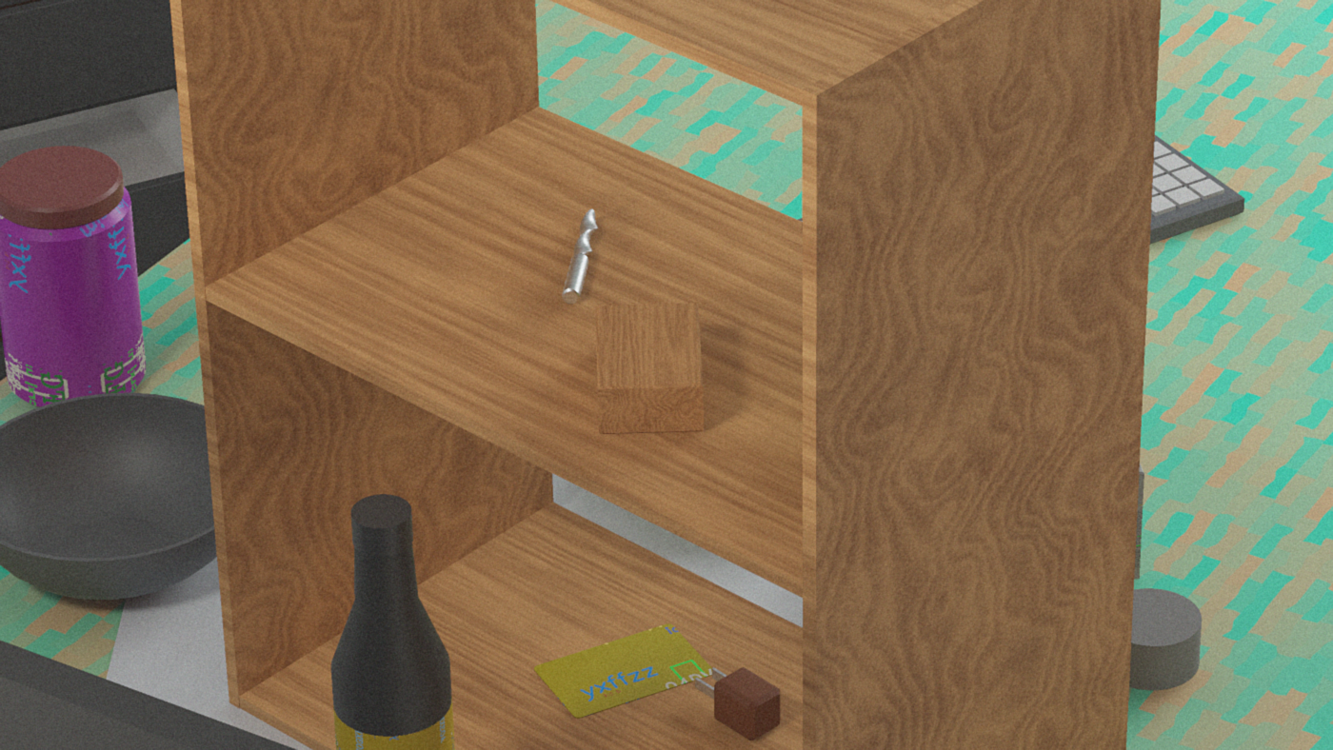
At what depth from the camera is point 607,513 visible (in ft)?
8.746

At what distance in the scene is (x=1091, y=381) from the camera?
7.382 ft

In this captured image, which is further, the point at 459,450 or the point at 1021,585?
the point at 459,450

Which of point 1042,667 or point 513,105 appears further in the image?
point 513,105

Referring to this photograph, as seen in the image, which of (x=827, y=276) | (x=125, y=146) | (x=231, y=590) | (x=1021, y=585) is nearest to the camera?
(x=827, y=276)

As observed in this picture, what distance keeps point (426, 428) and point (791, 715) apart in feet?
0.856

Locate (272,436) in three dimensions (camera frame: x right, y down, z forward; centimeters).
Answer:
(-21.0, 3.3, 245.1)

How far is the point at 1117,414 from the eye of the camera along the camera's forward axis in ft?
7.481

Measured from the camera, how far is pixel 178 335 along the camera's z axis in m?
2.840

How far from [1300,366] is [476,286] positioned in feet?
2.113

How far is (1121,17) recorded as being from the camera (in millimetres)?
2151

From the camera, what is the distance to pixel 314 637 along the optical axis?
2540 millimetres

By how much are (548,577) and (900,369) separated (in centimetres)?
52.6

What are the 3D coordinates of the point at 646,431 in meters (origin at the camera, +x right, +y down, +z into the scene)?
(-0.010, 0.028, 2.243)

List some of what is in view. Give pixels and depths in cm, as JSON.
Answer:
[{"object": "block", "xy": [649, 368], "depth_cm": 224.1}, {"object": "jar", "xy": [68, 277], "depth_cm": 271.0}]

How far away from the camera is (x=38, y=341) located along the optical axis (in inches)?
107.71

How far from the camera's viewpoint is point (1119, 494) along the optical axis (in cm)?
231.0

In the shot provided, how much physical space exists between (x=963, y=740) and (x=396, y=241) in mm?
401
